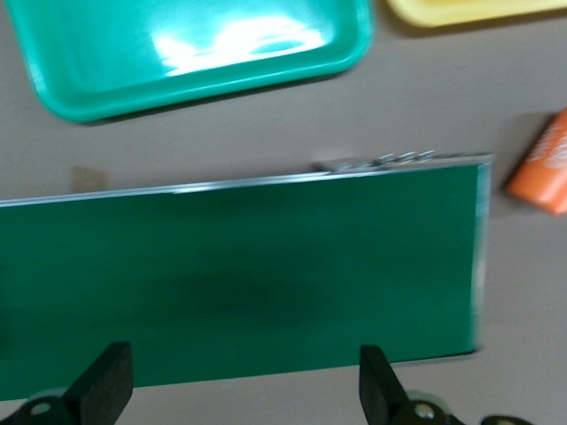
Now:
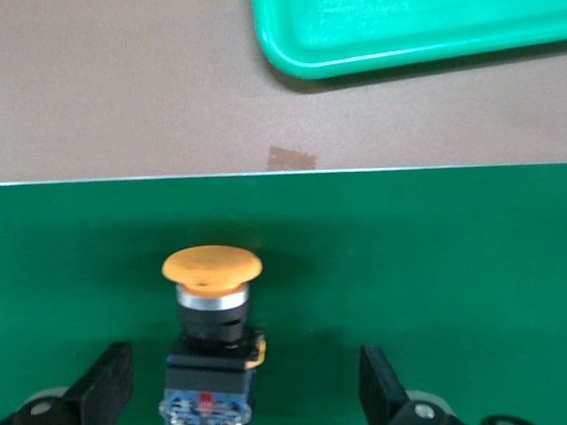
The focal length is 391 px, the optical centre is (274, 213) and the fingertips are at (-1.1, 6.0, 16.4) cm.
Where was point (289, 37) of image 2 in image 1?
[64, 88]
